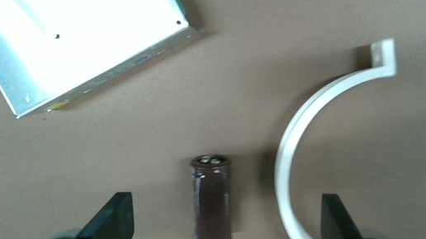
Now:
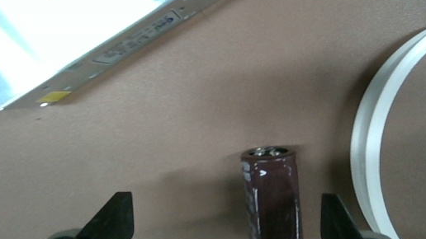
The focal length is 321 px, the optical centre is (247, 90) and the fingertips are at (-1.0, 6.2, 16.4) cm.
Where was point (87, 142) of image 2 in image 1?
[80, 140]
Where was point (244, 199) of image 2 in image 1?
[191, 191]
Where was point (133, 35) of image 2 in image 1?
[116, 69]
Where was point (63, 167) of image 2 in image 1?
[61, 156]
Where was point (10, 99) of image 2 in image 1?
[25, 111]
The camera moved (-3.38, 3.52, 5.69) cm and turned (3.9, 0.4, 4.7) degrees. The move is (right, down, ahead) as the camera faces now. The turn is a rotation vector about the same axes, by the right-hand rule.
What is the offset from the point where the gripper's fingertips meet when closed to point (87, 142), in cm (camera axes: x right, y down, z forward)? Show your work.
In image 1: (80, 140)
Lens distortion: small
With the camera's turn undone = (80, 140) rotated by (-3.9, -0.4, -4.7) degrees = (80, 177)
Shift in y = 177 - 142 = 35 px
Pixels from centre = 177 - 90 = 87 px
Depth = (focal length * move down - pixels from centre * move ahead) / shift = (321 * 3.52 - 87 * 5.69) / 35 = (1129.92 - 495.03) / 35 = 634.89 / 35 = 18.1 cm
Right of the camera = (x - centre x) * depth / focal length = (87 - 247) * 18.1 / 321 = -9.0 cm
Down from the camera = (y - centre y) * depth / focal length = (142 - 90) * 18.1 / 321 = 2.9 cm
Offset = (right, down, depth) - fingertips = (-9.0, 2.9, 18.1) - (-1.0, 6.2, 16.4) = (-8.0, -3.3, 1.7) cm
If I closed now, would that point be between the fingertips? no
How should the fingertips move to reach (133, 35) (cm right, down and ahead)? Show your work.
In image 1: (116, 69)
Lens distortion: small
With the camera's turn undone = (116, 69) rotated by (-3.9, -0.4, -4.7) degrees = (113, 102)
Shift in y = 102 - 35 = 67 px
Pixels from centre = 102 - 90 = 12 px
Depth = (focal length * move down - pixels from centre * move ahead) / shift = (321 * 3.52 - 12 * 5.69) / 67 = (1129.92 - 68.28) / 67 = 1061.64 / 67 = 15.8 cm
Right of the camera = (x - centre x) * depth / focal length = (133 - 247) * 15.8 / 321 = -5.6 cm
Down from the camera = (y - centre y) * depth / focal length = (35 - 90) * 15.8 / 321 = -2.7 cm
Offset = (right, down, depth) - fingertips = (-5.6, -2.7, 15.8) - (-1.0, 6.2, 16.4) = (-4.6, -8.9, -0.6) cm
If I closed now, would that point be between the fingertips? no
